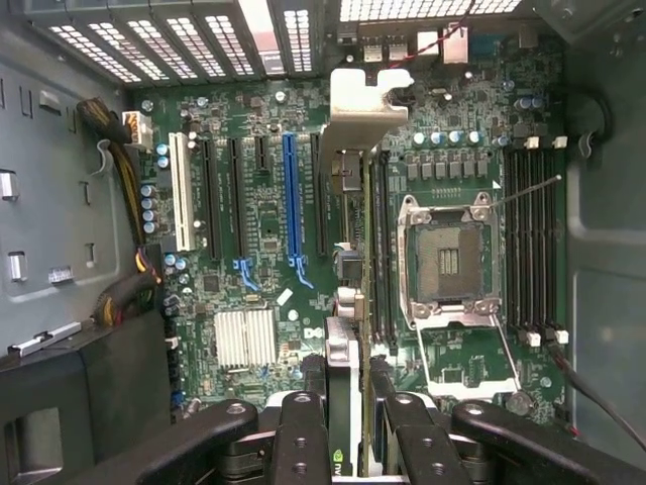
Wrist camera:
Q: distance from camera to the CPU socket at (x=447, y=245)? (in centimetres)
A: 30.0 cm
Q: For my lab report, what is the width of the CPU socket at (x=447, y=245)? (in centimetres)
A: 7.6 cm
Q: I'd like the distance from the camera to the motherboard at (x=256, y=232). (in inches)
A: 11.9 in
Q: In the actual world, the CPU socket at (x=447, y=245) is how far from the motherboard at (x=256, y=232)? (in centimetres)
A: 14.4 cm
